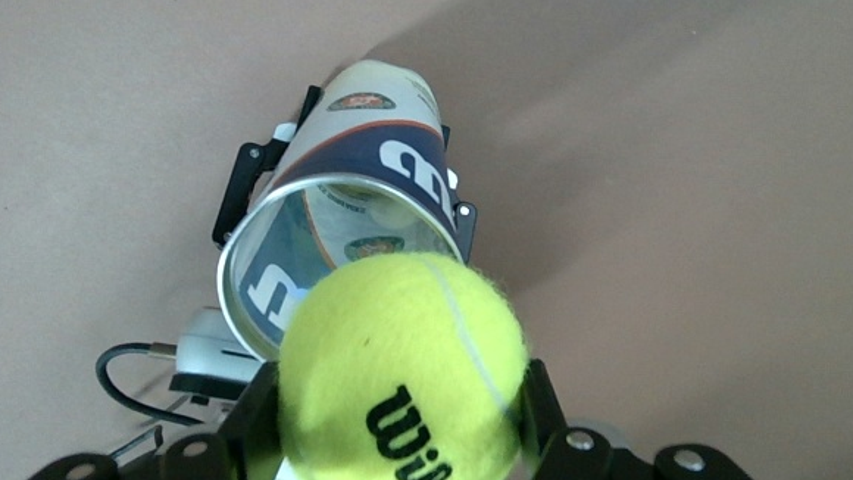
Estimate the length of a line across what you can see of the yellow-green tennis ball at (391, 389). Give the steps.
Actual size: about 5.4 cm
Edge pixels: (280, 389), (519, 389)
Size in pixels = 519 - 280 = 239 px
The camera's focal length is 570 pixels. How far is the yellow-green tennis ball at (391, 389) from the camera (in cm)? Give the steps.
Depth = focal length * actual size / size in pixels = 570 * 5.4 / 239 = 12.9 cm
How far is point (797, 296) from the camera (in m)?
0.426
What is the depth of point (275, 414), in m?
0.138
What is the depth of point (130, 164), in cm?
36.8
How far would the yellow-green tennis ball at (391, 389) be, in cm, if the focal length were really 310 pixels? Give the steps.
Depth = focal length * actual size / size in pixels = 310 * 5.4 / 239 = 7.0 cm
